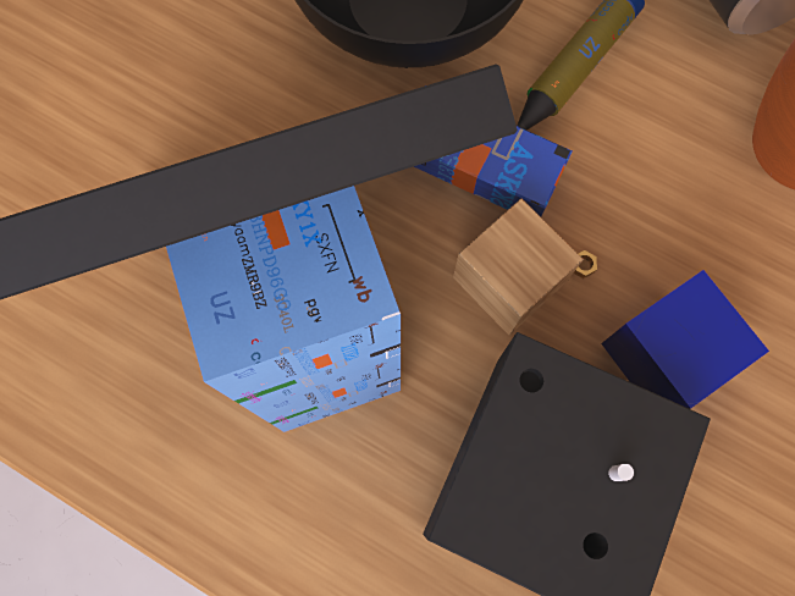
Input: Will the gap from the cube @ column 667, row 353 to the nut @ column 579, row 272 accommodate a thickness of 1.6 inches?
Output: no
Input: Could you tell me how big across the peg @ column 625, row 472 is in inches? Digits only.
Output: 0.2
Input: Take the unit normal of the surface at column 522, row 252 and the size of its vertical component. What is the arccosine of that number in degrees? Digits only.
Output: 0
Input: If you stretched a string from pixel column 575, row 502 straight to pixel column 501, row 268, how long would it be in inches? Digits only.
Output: 3.5
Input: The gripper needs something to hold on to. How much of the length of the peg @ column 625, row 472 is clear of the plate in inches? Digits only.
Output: 0.4
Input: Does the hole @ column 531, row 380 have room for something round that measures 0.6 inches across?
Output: no
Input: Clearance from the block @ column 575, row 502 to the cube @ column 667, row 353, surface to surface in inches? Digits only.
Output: 0.2
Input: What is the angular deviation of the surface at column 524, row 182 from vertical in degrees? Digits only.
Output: 90
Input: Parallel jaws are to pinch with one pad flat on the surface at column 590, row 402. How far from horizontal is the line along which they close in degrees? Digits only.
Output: 90
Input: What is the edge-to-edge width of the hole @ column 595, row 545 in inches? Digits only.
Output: 0.3
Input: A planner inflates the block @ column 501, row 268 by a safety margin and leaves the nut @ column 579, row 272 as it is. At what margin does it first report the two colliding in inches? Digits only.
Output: 0.2
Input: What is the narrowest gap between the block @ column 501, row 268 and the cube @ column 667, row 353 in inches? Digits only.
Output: 1.1
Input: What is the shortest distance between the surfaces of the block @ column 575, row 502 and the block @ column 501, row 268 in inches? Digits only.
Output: 0.5
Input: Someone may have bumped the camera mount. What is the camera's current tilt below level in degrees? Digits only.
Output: 75
